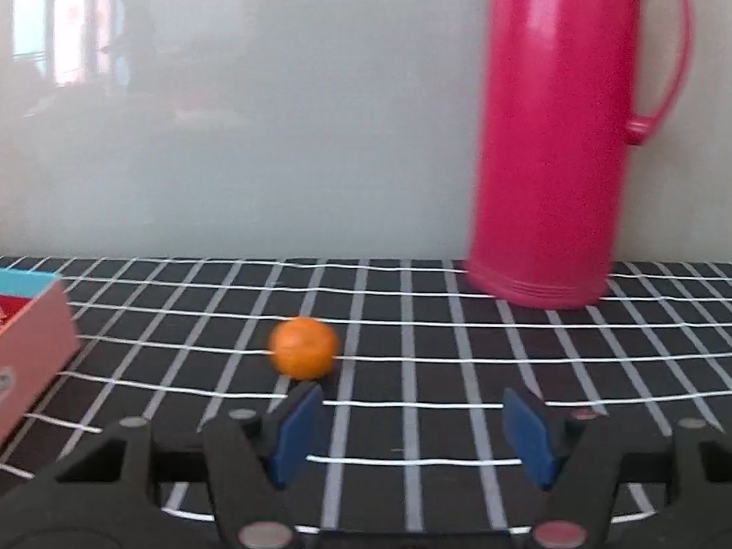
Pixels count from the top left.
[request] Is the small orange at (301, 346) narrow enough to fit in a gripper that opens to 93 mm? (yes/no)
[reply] Yes.
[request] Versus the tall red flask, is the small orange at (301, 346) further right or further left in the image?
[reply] Left.
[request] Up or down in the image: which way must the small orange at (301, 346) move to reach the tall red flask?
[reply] Up.
